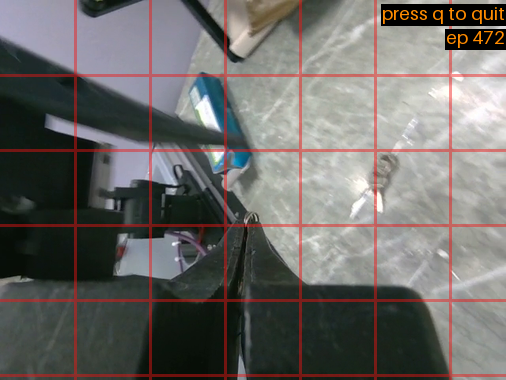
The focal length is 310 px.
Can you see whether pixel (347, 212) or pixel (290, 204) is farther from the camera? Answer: Pixel (290, 204)
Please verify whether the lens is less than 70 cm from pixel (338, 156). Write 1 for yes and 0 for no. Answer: 1
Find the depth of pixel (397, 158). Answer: Around 28.1 cm
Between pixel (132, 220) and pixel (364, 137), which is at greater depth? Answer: Pixel (132, 220)
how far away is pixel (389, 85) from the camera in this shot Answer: Around 29.3 cm
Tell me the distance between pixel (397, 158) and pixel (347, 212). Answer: Around 7.3 cm
